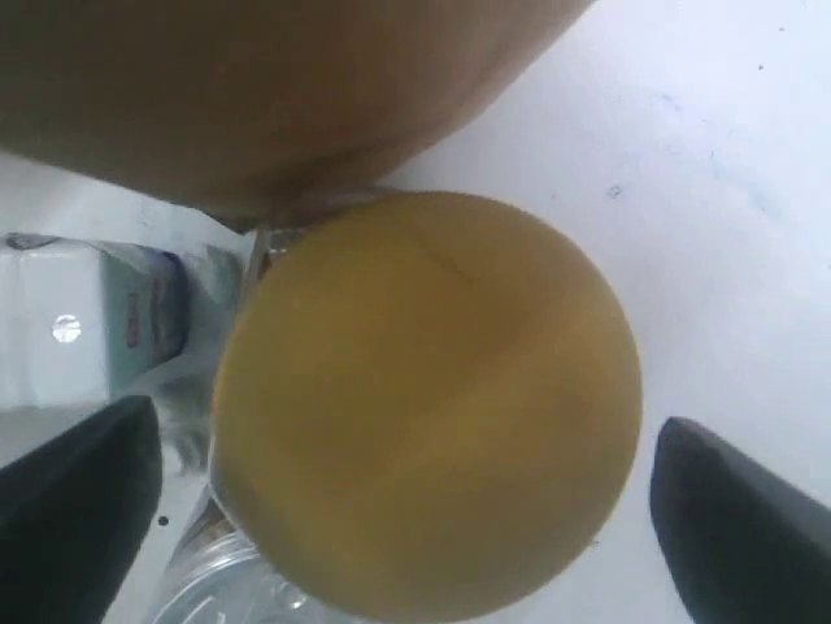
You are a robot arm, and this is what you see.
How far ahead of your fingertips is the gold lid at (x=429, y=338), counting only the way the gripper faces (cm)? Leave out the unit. 1.6
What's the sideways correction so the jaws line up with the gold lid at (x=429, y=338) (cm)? right: 0.4
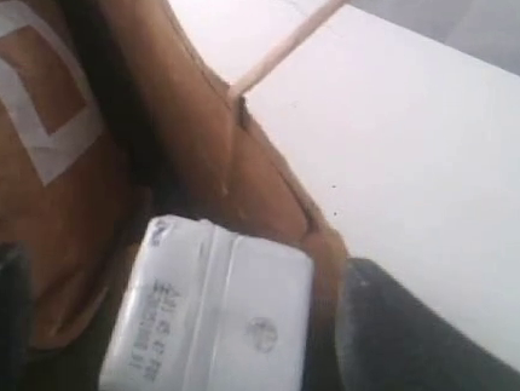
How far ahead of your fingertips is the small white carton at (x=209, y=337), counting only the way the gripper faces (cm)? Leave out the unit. 1.2
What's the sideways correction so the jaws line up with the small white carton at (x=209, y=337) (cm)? right: 0.5
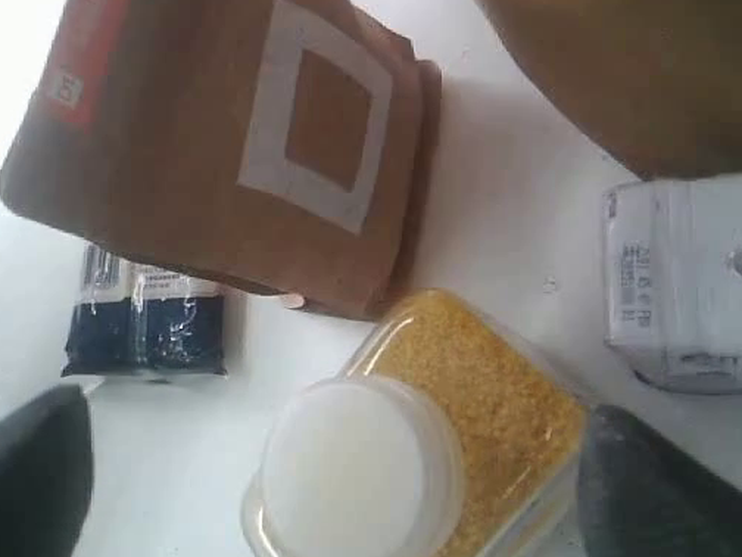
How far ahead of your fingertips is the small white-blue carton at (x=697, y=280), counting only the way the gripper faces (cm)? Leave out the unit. 5.8
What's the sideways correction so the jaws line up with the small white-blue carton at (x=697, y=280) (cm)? right: 8.6
